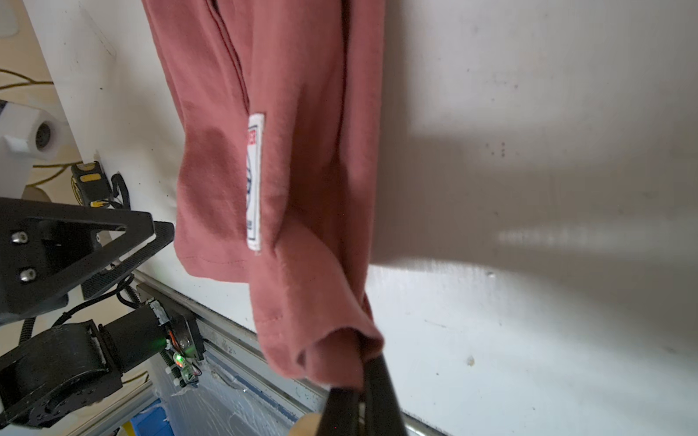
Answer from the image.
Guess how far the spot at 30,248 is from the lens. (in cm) About 19.5 cm
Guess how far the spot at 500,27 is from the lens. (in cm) About 8.1 cm
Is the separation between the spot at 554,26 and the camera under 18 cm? Yes
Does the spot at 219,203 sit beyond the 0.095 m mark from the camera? Yes
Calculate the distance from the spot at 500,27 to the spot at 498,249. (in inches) About 2.7 in
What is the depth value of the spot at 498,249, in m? About 0.106 m
